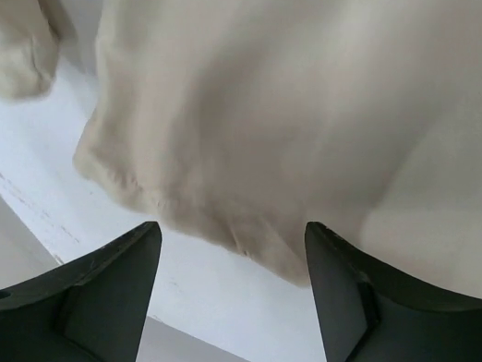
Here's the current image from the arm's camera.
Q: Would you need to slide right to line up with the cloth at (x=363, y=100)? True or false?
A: true
